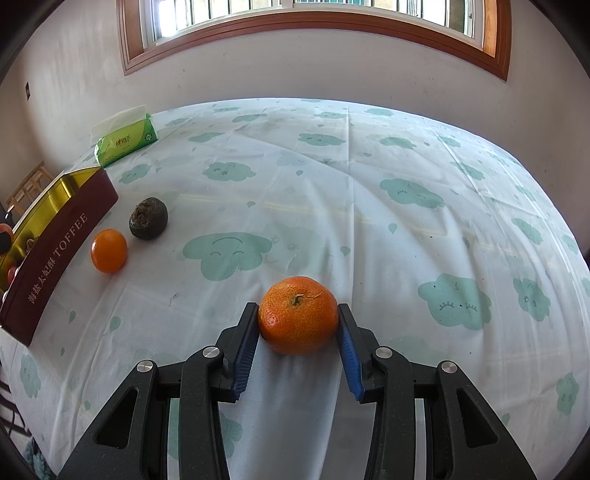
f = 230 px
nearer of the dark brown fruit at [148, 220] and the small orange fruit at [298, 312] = the small orange fruit
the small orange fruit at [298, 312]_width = 0.038 m
